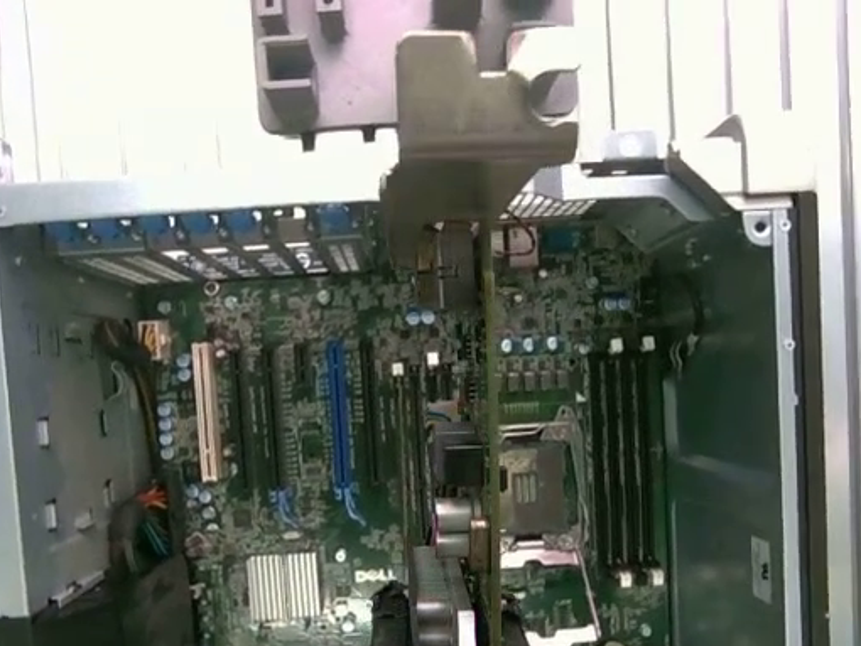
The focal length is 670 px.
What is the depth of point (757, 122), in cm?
27.4
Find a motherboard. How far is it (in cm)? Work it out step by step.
Location: (314, 392)
Edge pixels: (162, 463), (661, 448)
Apparent size = √((661 − 162)² + (463 − 448)²) = 499 px
True size ≈ 31.8 cm
Depth = focal length × true size ÷ apparent size = 670 × 31.8 ÷ 499 = 42.7 cm
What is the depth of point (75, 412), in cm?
33.2
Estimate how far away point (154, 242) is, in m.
0.309
